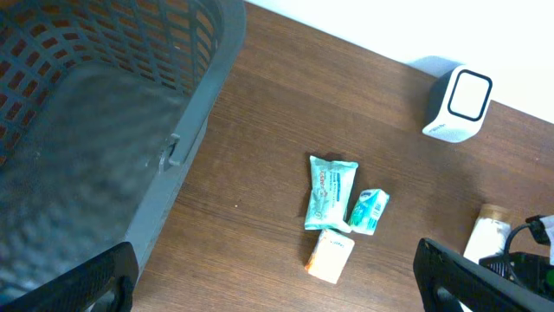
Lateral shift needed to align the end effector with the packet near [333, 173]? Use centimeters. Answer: right: 9.7
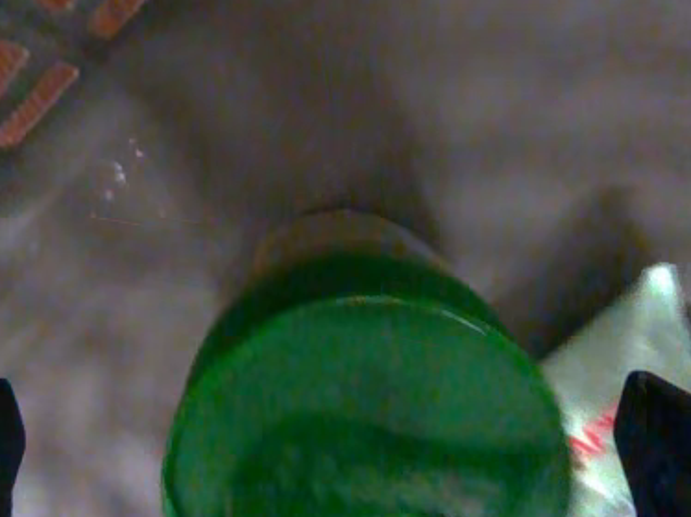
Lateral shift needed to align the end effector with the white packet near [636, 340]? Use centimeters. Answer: right: 8.2
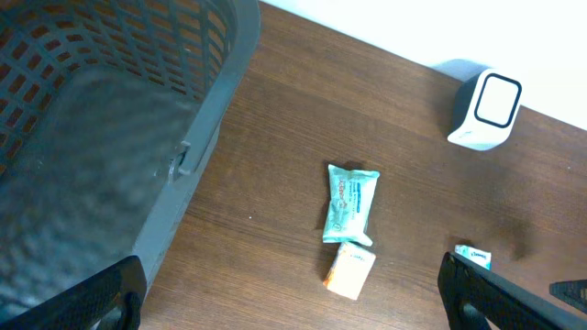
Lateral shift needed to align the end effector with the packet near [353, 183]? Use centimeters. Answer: right: 9.7
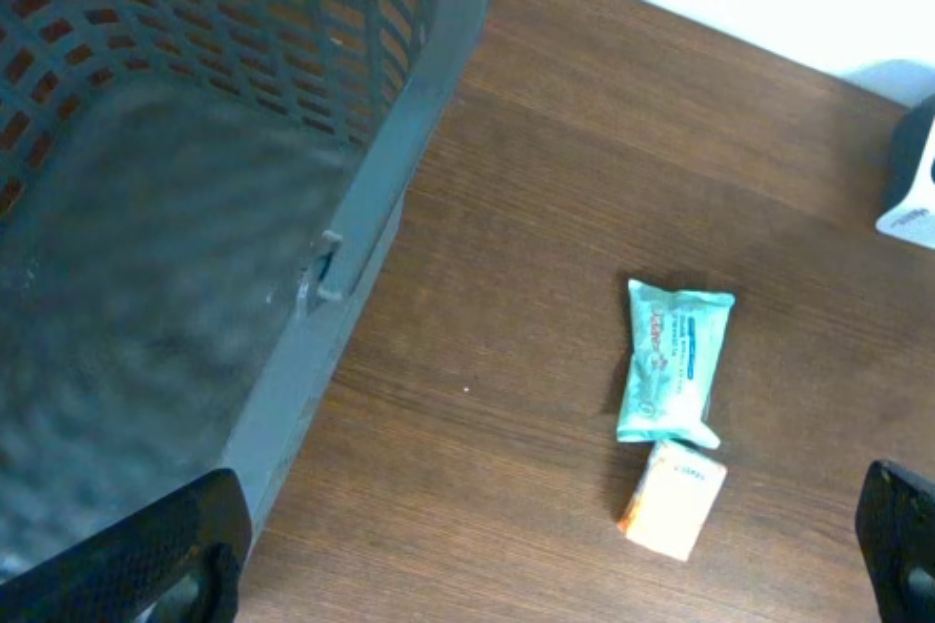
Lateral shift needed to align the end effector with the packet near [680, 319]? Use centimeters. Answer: right: 9.7
